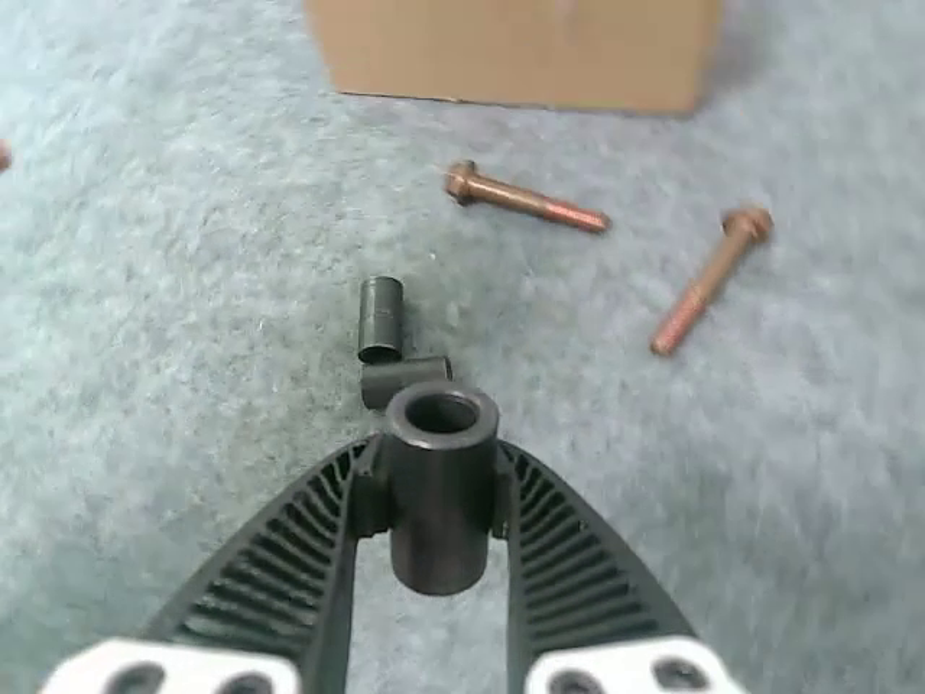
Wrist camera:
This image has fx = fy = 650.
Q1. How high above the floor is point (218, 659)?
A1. ~16.1 centimeters.

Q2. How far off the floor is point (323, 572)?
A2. ~14.5 centimeters.

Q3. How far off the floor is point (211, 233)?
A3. ~0.0 centimeters.

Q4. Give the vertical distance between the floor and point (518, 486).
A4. ~12.6 centimeters.

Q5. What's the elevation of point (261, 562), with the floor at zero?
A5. ~14.7 centimeters.

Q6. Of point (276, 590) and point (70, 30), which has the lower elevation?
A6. Point (70, 30).

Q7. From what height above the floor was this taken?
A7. ~23.8 centimeters.

